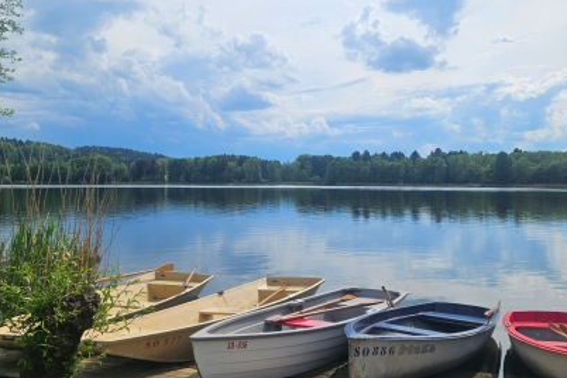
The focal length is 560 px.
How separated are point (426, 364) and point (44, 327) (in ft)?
19.4

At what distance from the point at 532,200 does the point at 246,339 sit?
7754cm

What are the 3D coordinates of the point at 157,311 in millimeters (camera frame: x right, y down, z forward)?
(-2560, 2484, 11772)

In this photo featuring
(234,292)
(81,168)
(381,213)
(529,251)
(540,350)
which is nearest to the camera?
(540,350)

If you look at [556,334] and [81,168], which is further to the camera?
[81,168]

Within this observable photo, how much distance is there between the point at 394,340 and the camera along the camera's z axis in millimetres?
8424

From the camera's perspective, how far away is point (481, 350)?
10.6 metres

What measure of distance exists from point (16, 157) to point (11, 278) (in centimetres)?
343

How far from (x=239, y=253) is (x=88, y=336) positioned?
21.4 meters

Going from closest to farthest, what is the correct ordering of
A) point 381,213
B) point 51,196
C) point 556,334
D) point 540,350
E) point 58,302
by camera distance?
1. point 58,302
2. point 540,350
3. point 556,334
4. point 381,213
5. point 51,196

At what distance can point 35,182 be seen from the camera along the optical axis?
35.9 ft

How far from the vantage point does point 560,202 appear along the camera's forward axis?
73.6m

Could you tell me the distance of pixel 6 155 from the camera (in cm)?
1206

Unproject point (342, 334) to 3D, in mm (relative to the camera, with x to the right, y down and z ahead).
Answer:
(1062, 2622, 10169)

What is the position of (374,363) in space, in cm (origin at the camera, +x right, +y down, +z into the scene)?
(133, 254, 823)

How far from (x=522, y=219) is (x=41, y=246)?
4478 centimetres

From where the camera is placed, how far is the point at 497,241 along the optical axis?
3396 cm

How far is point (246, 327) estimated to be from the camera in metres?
9.84

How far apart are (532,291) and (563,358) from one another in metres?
13.8

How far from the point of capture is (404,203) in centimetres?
7427

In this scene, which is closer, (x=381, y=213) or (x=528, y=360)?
(x=528, y=360)

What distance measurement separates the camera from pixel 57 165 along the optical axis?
13.4 metres

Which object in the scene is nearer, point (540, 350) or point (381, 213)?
point (540, 350)
